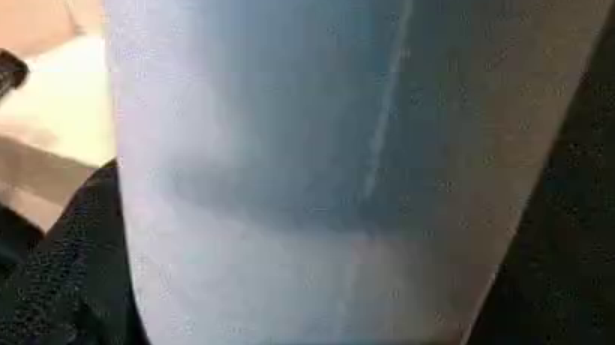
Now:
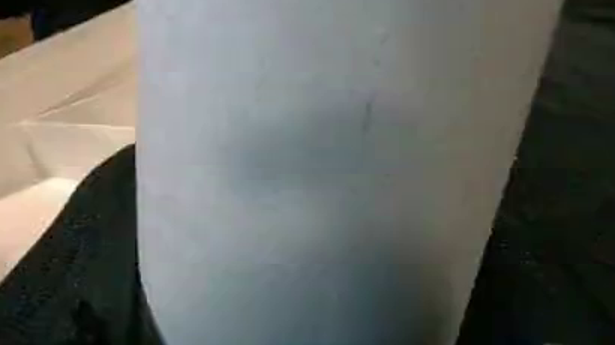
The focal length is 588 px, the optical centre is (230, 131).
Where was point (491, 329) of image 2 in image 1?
on the gripper
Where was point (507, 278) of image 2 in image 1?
on the gripper
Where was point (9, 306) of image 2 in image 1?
on the gripper
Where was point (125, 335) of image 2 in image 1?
on the gripper
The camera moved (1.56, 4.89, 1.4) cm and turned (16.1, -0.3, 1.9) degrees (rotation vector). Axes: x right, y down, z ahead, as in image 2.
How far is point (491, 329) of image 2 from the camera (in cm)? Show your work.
Match in image 1: it moves with the camera, so can't triangulate
Depth ≈ 6.6 cm
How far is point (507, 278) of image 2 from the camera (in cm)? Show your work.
Match in image 1: it moves with the camera, so can't triangulate
Depth ≈ 6.8 cm
